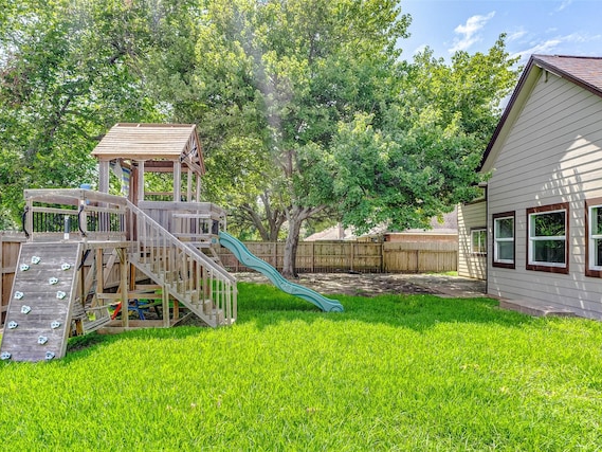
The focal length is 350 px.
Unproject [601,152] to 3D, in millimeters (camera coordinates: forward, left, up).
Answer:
(6202, -5419, 1316)

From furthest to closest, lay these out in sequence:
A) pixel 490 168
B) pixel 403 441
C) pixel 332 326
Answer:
pixel 490 168 → pixel 332 326 → pixel 403 441

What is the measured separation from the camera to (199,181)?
8.75 metres

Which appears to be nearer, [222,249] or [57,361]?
[57,361]

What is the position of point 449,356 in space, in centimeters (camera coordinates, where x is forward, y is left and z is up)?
(416, -178, -156)

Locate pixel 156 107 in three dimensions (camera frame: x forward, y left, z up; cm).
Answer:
(1305, 538, 440)

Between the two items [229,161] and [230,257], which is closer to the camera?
[229,161]

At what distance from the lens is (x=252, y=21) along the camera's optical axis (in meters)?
10.7

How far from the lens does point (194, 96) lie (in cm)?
1034

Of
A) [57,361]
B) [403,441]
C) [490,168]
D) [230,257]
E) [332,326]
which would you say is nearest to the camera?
[403,441]

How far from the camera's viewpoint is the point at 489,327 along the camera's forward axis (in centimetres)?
551

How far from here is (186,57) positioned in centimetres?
1086

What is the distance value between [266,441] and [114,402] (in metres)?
1.46

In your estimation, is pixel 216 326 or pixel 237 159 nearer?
pixel 216 326

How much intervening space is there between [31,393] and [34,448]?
3.38ft

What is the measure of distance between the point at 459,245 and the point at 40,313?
1342 centimetres

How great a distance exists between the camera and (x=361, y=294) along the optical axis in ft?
31.8

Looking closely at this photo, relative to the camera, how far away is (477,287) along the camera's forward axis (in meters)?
11.0

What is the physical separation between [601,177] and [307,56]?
878 cm

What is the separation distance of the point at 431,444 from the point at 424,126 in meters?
7.70

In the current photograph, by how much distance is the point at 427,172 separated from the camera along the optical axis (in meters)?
8.14

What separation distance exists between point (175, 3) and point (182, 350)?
12.2 metres

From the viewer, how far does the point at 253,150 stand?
13.3m
